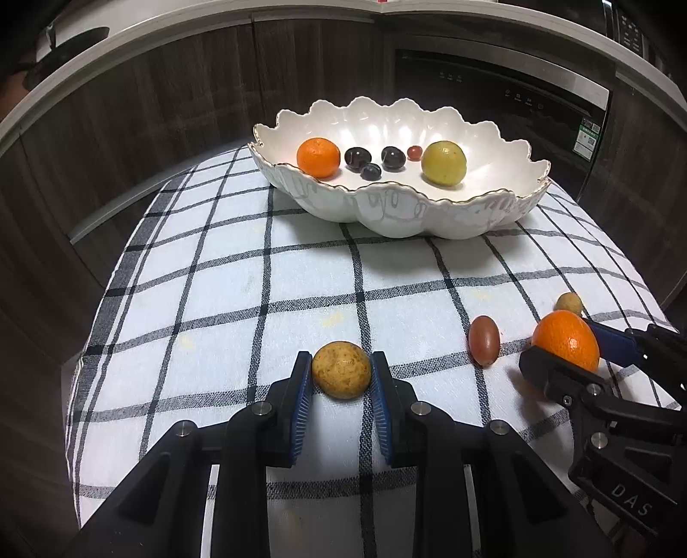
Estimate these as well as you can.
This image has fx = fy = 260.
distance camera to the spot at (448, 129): 0.280 m
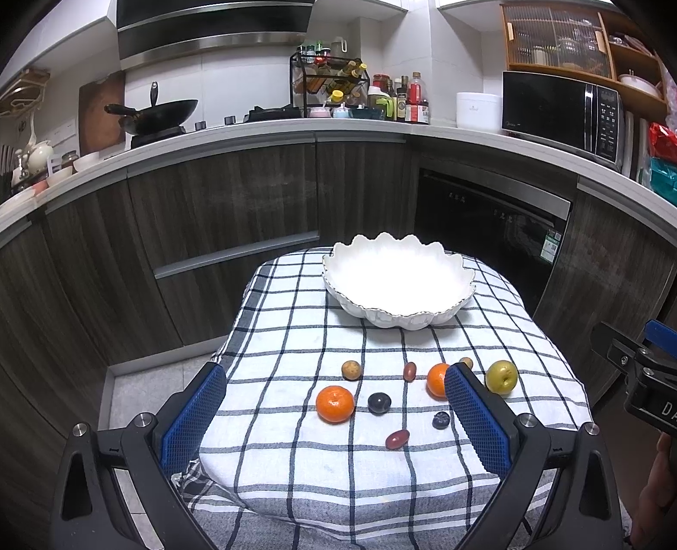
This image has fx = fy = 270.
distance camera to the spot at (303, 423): 0.277 m
